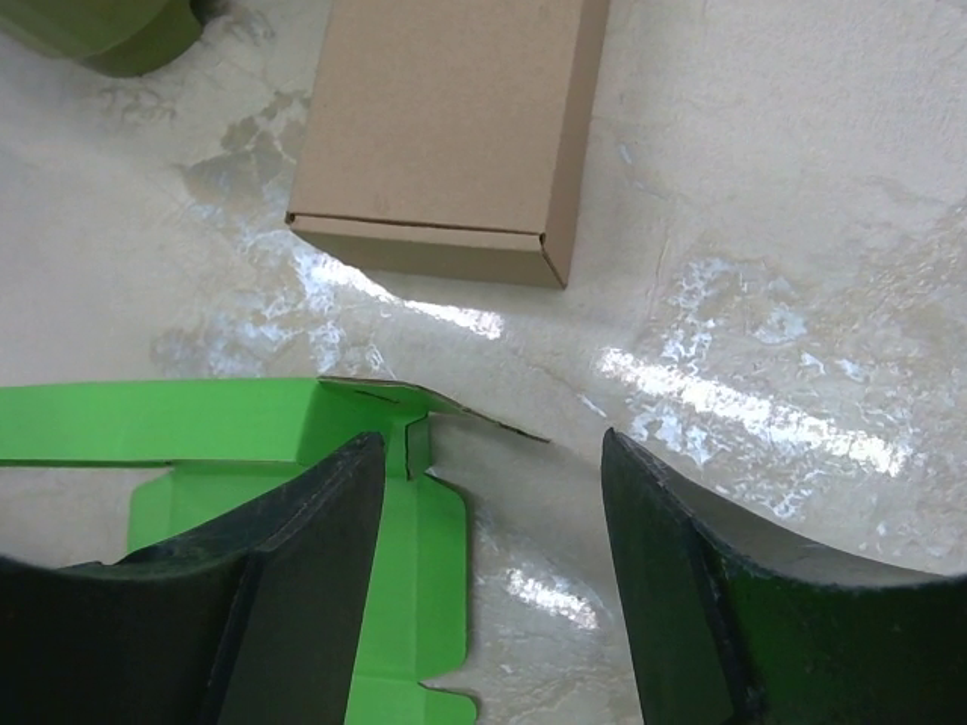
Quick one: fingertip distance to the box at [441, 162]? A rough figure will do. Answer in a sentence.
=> The Euclidean distance from the gripper fingertips to the box at [441, 162] is 4 in.
